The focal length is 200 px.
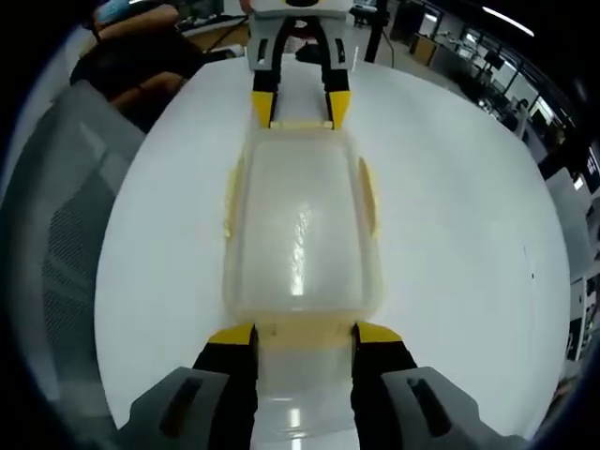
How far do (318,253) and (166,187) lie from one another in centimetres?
15.9

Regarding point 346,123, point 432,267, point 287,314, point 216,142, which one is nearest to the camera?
point 287,314

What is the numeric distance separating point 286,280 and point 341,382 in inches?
3.41

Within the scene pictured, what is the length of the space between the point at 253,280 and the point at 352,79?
0.346 m

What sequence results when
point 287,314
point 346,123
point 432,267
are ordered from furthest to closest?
point 346,123, point 432,267, point 287,314

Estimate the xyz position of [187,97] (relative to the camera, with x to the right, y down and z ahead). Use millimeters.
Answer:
(-189, -215, 226)

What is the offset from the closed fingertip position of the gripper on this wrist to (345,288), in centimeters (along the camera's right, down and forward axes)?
(1.8, -1.5, 0.7)

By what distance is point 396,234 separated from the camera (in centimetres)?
15.5

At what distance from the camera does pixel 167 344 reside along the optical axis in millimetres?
108

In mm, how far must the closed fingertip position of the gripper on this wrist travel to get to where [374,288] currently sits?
43

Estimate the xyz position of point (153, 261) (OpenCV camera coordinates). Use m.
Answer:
(-0.128, 0.026, 0.132)

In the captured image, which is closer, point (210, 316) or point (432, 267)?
point (210, 316)

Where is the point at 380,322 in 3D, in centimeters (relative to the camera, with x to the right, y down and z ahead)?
(5.6, 6.8, 12.7)

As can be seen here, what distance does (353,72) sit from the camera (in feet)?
0.915

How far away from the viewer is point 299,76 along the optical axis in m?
0.253

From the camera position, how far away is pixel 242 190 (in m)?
0.159

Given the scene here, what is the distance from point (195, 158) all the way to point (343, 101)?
15.8 centimetres

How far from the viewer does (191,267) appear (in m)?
0.134

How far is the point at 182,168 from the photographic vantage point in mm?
169

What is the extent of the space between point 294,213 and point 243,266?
5.7 cm

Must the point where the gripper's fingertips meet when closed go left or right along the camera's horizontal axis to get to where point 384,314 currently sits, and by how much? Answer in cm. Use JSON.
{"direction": "right", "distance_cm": 4.9}

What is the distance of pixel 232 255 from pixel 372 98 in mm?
286

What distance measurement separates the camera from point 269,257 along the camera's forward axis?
0.140m

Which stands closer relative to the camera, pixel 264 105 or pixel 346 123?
pixel 264 105

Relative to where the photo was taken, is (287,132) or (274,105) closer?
(274,105)

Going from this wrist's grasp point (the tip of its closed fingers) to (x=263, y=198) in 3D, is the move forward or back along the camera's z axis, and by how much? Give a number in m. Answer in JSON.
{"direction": "forward", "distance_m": 0.030}

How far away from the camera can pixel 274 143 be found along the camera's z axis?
183 millimetres
